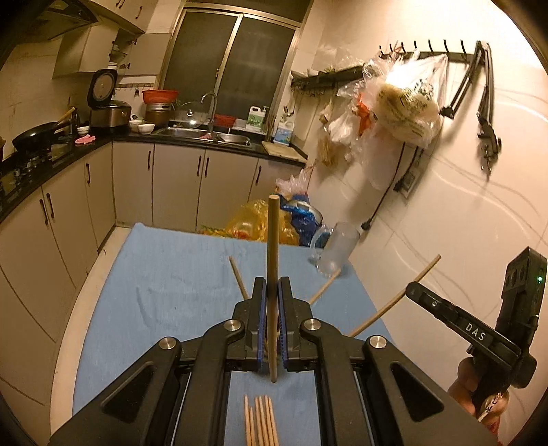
Operator: Seen from the camera, which is farther off, the spot at pixel (152, 307) or the spot at pixel (417, 180)?
Robot: spot at pixel (417, 180)
Operator: Seen from the camera, which is farther off, the spot at pixel (226, 79) or the spot at pixel (138, 146)?
Robot: spot at pixel (226, 79)
Operator: Seen from the camera, which is farther off, the spot at pixel (169, 65) or the spot at pixel (403, 157)?
Robot: spot at pixel (169, 65)
